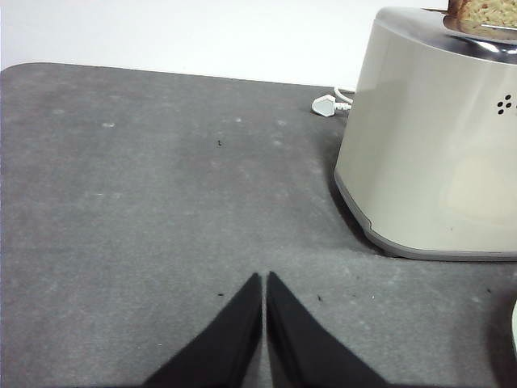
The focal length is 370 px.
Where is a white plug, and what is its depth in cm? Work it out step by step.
Location: (325, 105)
Edges: (327, 95), (334, 114)
Span in the image = sqrt((334 - 327)**2 + (114 - 95)**2) = 20 px
True span ~ 3.3 cm
Distance = focal length * true span / span in the image = 370 * 3.3 / 20 = 61.0 cm
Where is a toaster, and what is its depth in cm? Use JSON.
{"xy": [426, 171], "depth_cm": 26.7}
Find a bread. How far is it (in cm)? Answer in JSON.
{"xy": [494, 12], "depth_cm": 30.0}
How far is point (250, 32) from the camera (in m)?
0.675
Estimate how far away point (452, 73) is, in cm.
23.1
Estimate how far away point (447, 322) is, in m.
0.273
